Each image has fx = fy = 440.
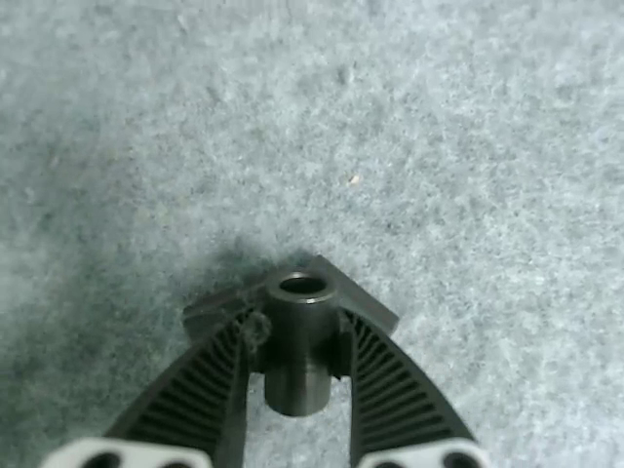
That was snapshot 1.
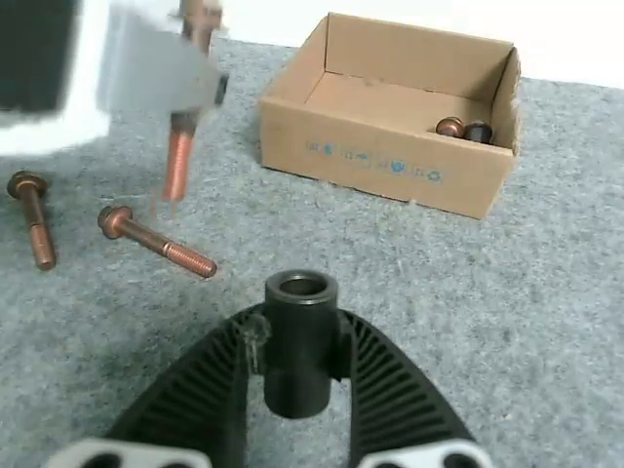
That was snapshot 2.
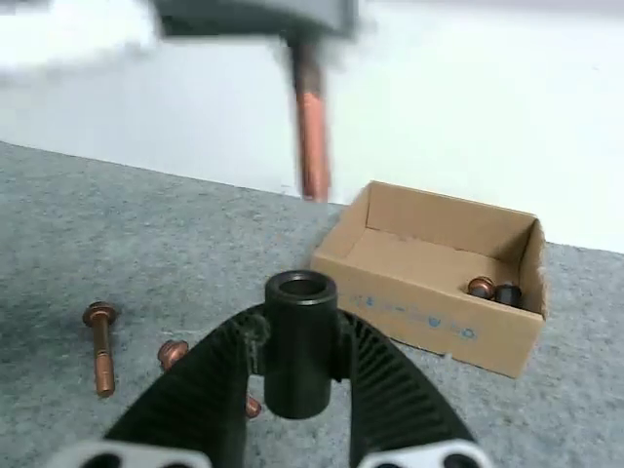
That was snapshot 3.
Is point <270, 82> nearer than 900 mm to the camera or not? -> Yes
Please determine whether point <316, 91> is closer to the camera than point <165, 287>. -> Yes
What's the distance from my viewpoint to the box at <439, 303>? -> 281 mm
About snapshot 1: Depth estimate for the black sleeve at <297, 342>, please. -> 109 mm
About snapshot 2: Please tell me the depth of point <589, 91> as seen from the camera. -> 396 mm
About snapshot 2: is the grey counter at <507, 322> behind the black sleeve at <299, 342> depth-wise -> Yes
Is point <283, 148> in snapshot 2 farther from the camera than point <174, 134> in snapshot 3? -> No
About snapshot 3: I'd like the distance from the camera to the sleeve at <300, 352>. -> 109 mm
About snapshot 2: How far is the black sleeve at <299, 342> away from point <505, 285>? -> 170 mm
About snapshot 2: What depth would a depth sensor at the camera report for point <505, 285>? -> 242 mm
